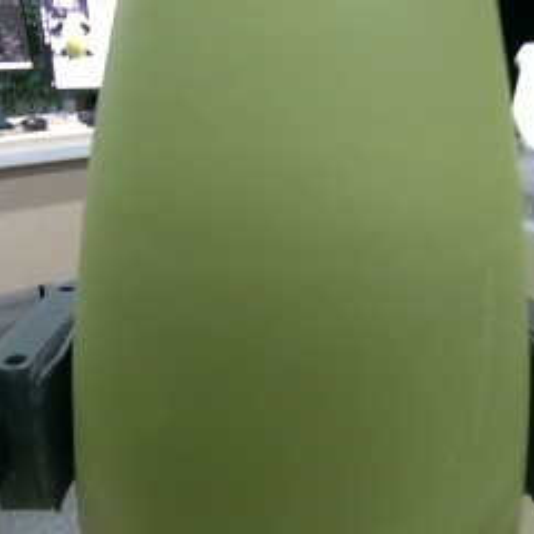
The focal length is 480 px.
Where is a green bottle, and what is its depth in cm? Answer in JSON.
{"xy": [301, 361], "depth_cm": 5.6}
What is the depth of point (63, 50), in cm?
155.0
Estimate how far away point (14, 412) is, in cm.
7.0
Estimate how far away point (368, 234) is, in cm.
5.5
